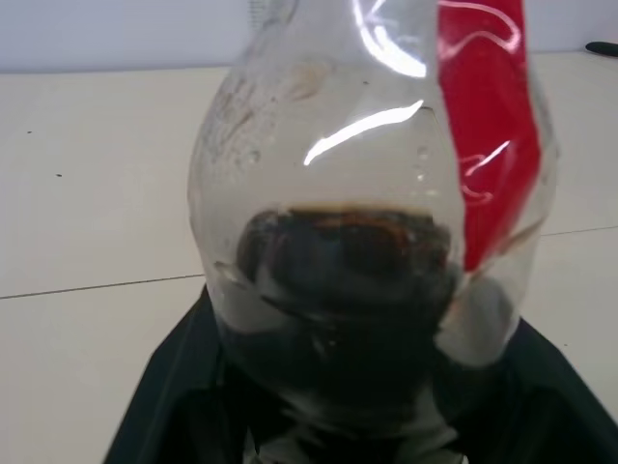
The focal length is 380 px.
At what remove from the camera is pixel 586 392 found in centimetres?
7.1

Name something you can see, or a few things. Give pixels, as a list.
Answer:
- drink (342, 279)

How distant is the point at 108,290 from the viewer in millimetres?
200

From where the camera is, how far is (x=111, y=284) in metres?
0.204
